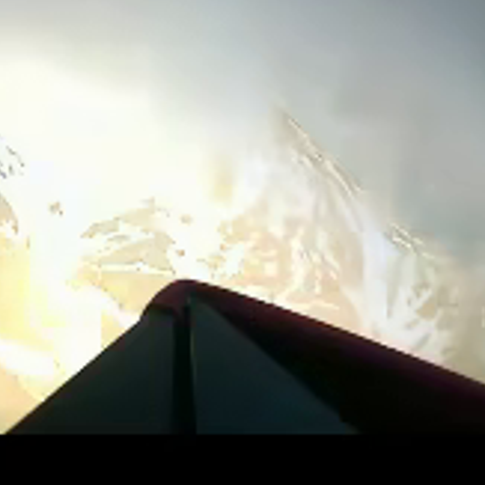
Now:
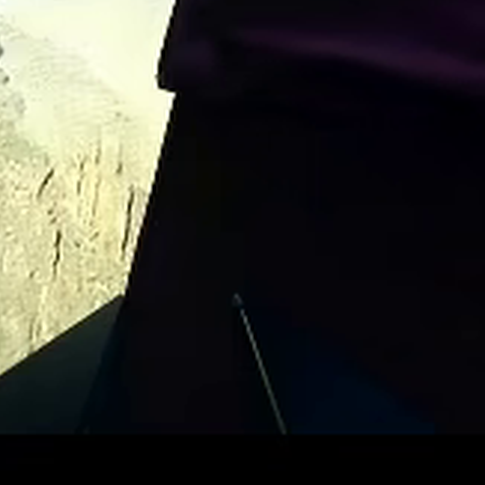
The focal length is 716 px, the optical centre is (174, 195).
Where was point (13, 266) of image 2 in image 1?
out of view
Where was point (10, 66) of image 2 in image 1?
out of view
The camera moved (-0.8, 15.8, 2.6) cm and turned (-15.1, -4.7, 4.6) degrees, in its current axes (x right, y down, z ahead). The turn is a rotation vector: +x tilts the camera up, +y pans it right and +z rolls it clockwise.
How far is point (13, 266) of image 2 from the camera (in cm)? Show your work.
In image 1: out of view, so can't triangulate
Estimated depth ≈ 31.9 cm
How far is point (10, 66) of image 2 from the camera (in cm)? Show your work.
In image 1: out of view, so can't triangulate
Estimated depth ≈ 31.8 cm
